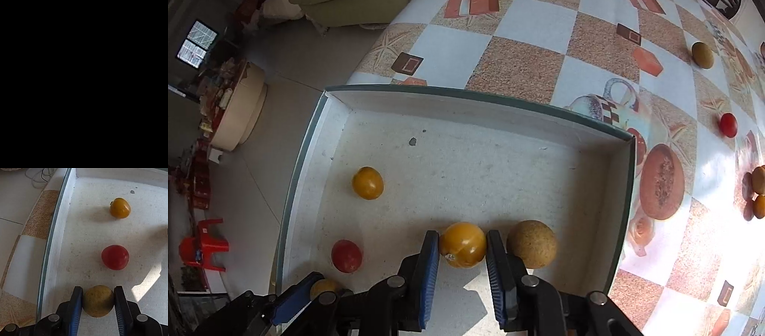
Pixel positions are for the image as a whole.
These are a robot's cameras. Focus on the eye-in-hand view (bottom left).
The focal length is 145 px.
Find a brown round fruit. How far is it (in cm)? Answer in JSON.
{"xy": [98, 301], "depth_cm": 10.6}
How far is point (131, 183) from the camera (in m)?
0.172
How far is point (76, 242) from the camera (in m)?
0.146
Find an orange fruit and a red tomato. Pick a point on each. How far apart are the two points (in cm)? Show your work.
Orange fruit: pixel (120, 208), depth ≈ 13.8 cm
Red tomato: pixel (115, 257), depth ≈ 12.1 cm
Gap across the image ≈ 4.9 cm
Depth gap = 13.8 - 12.1 = 1.7 cm
Total distance = sqrt(gap across the image^2 + depth gap^2) = sqrt(4.9^2 + 1.7^2) = 5.2 cm
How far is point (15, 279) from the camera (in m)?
0.134
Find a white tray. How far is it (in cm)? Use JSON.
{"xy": [144, 170], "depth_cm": 15.3}
